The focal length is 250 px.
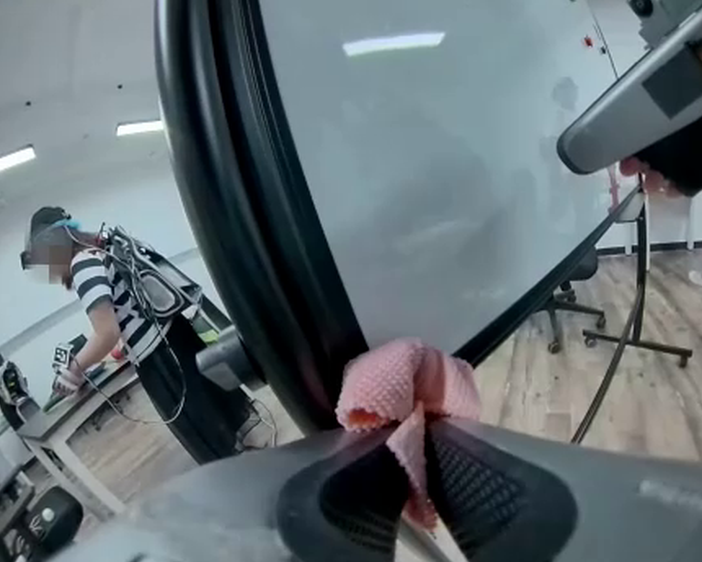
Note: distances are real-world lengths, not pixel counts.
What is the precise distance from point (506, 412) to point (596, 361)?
23.99 inches

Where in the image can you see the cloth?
[402,391]

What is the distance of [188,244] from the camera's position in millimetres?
3729

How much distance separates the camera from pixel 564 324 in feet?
3.929

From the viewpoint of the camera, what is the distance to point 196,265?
12.479ft

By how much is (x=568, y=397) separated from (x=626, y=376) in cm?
36.8

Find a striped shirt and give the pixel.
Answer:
(100, 293)

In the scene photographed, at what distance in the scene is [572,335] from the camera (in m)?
1.090

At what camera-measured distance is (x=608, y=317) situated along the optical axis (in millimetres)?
1089

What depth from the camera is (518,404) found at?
0.898 meters

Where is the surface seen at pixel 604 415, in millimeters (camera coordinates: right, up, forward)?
(1079, -605, 634)

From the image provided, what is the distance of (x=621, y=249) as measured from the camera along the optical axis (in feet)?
5.524

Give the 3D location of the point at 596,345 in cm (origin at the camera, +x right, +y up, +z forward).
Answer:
(136.8, -36.8, 94.0)

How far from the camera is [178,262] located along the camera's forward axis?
374.8 centimetres
